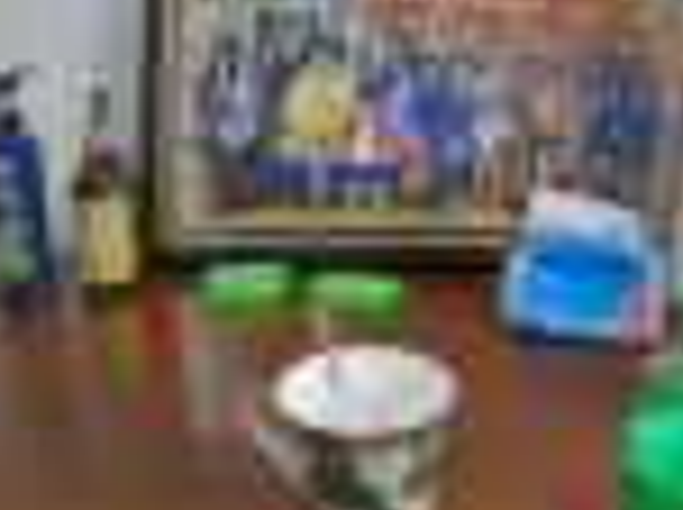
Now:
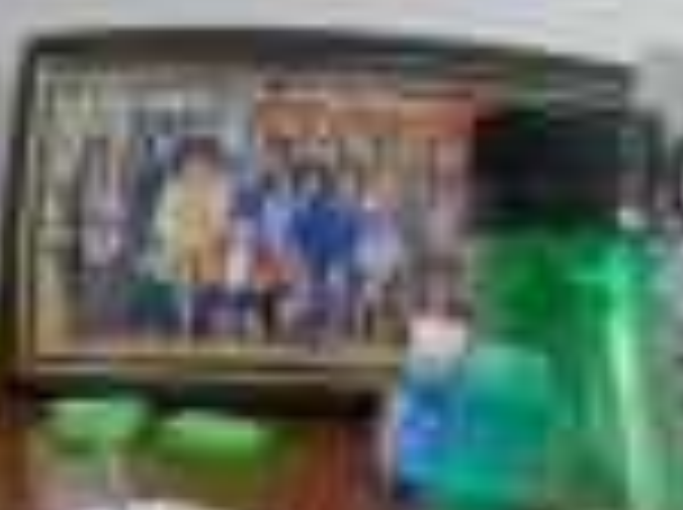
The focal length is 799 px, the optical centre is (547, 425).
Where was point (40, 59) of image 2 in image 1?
out of view
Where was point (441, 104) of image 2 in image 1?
[541, 2]
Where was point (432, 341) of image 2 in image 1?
[550, 210]
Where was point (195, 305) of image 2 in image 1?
[325, 180]
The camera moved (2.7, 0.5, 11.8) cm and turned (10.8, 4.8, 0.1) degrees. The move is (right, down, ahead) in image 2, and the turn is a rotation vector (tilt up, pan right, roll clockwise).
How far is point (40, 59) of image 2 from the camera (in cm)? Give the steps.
Match in image 1: out of view, so can't triangulate
Depth by eye ≈ 57.5 cm
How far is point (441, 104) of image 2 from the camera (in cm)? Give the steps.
Match in image 1: (541, 2)
Lens distortion: too large to triangulate
Depth by eye ≈ 70.1 cm
